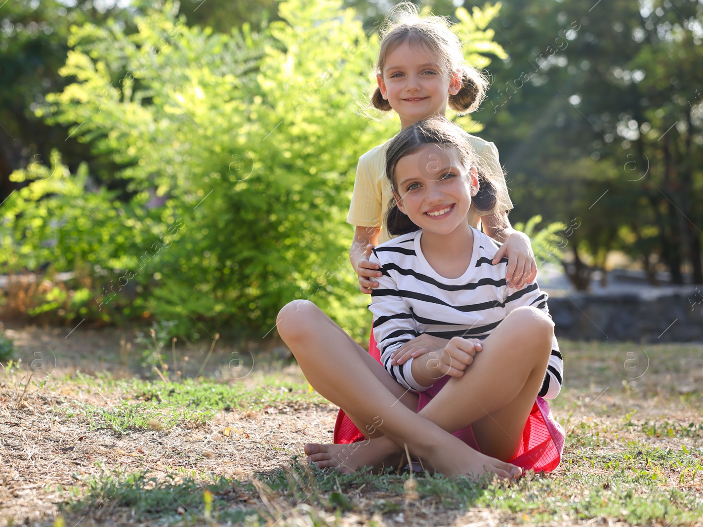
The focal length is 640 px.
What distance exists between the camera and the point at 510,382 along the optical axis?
202cm

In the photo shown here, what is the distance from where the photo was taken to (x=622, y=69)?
14038mm

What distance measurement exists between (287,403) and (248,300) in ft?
7.15

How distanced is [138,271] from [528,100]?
10090mm

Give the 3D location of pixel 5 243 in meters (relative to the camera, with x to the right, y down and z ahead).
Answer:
(-3.45, -0.20, 6.32)

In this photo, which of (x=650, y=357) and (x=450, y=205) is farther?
(x=650, y=357)

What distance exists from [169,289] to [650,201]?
42.6ft

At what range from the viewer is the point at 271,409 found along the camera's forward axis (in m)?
3.33

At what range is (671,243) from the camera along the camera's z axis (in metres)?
15.6

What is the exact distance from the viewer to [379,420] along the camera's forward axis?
2159mm

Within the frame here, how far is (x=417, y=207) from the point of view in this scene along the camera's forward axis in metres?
2.30

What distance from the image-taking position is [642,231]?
1898 centimetres

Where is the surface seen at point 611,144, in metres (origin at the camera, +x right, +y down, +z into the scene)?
(5.92, -2.70, 14.77)

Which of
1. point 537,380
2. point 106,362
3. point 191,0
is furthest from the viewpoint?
point 191,0

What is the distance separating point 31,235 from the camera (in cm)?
617

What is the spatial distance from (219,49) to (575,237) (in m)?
12.0

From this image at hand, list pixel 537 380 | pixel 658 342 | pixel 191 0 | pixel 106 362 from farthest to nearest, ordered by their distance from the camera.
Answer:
pixel 191 0, pixel 658 342, pixel 106 362, pixel 537 380

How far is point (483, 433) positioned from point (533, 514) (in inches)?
17.7

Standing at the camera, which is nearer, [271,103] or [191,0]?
[271,103]

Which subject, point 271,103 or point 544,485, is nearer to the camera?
point 544,485

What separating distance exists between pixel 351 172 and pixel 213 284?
1559 millimetres

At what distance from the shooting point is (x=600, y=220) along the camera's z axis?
15770 millimetres

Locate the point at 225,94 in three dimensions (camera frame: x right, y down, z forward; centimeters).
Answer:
(-105, -141, 532)
